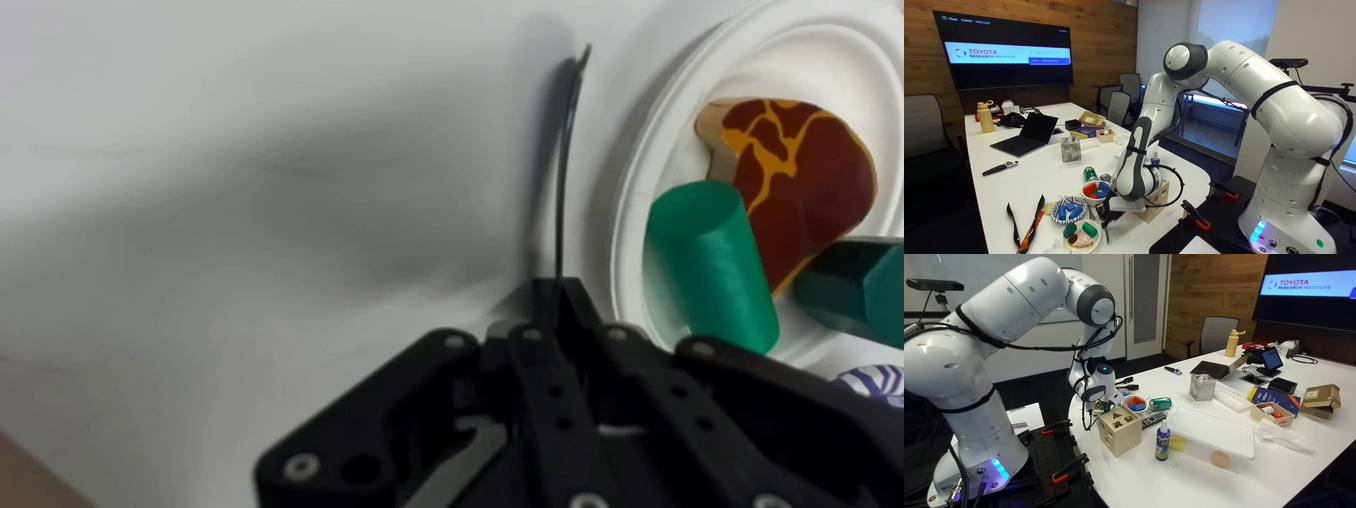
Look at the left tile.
Q: Say the depth of the white plate at (628,248). (in mm) Write numbers in words.
A: one hundred sixty-seven millimetres
Q: So how far is the metal spoon at (562,158) from pixel (492,288), in mm? Write numbers in words.
A: forty-six millimetres
Q: Of the two, the metal spoon at (562,158) and pixel (857,67), which is closest to the camera?
A: the metal spoon at (562,158)
